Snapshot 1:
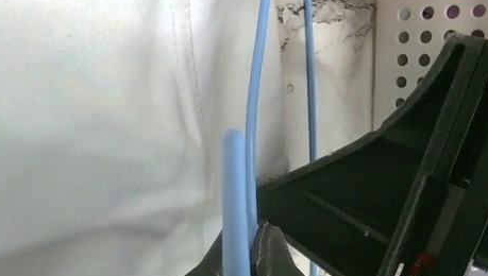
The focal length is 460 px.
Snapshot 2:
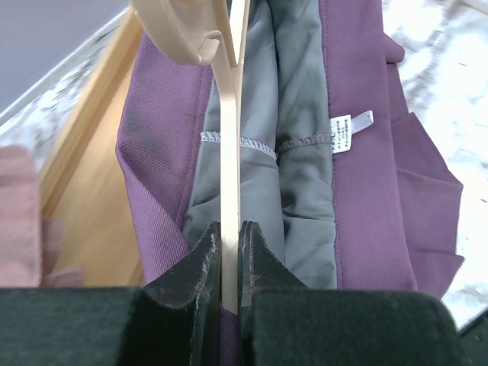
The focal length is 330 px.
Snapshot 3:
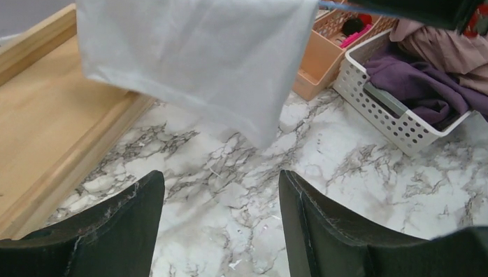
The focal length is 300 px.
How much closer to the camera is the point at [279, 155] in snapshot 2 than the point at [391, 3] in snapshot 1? 8.5 cm.
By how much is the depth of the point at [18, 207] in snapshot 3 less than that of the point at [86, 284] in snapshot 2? 16.1 cm.
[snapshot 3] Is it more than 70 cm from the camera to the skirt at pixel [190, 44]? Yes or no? No.
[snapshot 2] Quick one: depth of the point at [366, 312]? 3.2 cm.
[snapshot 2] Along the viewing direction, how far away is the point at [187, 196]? 16.7 cm.
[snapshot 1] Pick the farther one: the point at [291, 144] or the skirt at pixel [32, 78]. The point at [291, 144].
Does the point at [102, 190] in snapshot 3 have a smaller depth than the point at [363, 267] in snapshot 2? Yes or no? No.
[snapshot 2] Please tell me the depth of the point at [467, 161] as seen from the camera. 42.0 cm.
